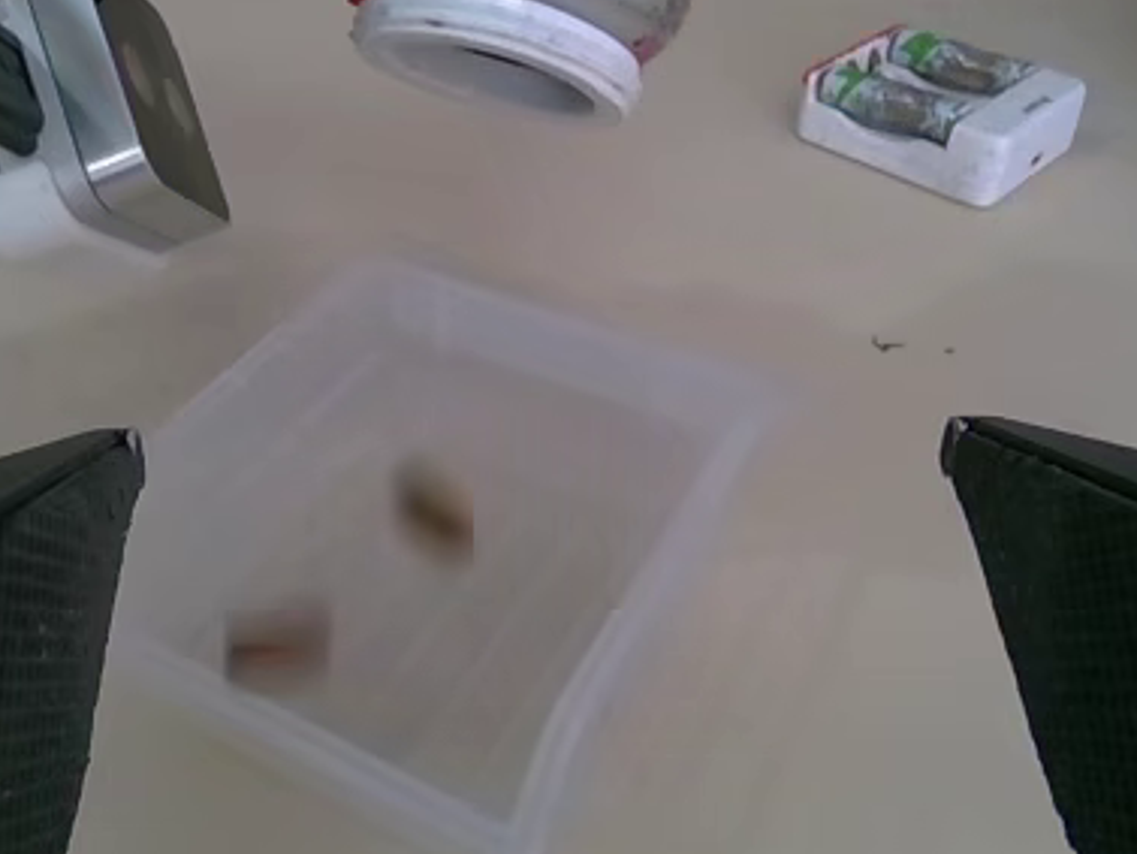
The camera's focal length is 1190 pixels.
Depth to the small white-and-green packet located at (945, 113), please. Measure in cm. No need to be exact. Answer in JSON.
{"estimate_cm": 37}
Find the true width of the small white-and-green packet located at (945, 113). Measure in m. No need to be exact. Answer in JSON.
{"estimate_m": 0.09}
